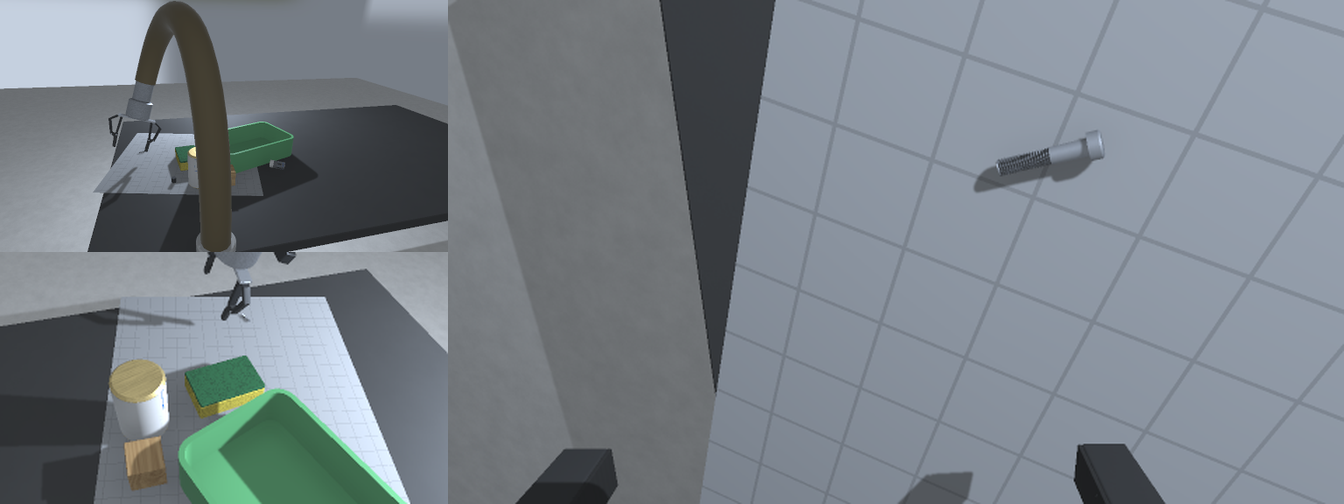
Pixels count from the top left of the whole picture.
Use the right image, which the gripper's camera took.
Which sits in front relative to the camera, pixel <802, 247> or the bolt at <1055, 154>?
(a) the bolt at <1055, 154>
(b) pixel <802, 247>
(a) the bolt at <1055, 154>
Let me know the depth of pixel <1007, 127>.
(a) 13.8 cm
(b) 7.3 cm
(a) 13.8 cm
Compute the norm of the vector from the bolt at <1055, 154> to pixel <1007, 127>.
1.3 cm
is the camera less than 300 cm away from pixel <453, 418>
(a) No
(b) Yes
(b) Yes
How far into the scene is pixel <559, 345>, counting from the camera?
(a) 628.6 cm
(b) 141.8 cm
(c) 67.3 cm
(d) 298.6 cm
(b) 141.8 cm
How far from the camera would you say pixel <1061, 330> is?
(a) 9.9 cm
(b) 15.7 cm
(b) 15.7 cm
